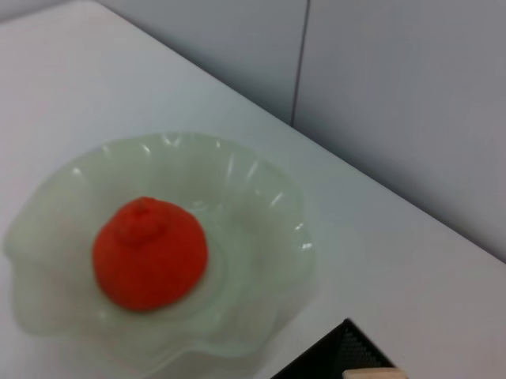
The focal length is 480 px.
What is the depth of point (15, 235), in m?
0.346
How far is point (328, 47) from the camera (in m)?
0.451
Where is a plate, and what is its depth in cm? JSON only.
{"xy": [269, 205], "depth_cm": 43.4}
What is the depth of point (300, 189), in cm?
46.4
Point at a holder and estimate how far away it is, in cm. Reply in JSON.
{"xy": [329, 364], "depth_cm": 26.2}
